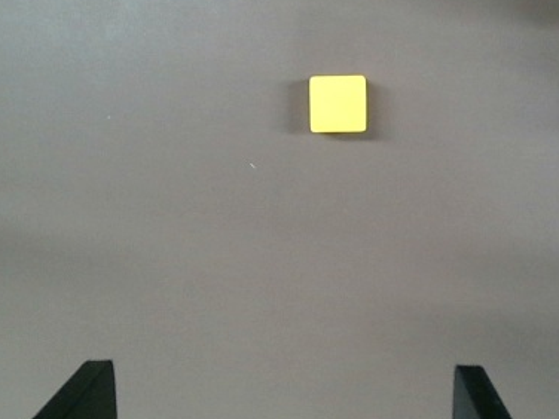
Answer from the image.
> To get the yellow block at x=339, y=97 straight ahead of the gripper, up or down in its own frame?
You'd move up.
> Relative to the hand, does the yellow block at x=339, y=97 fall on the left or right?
Right, as far as I can tell.
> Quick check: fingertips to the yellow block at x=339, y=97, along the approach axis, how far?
14.0 in.
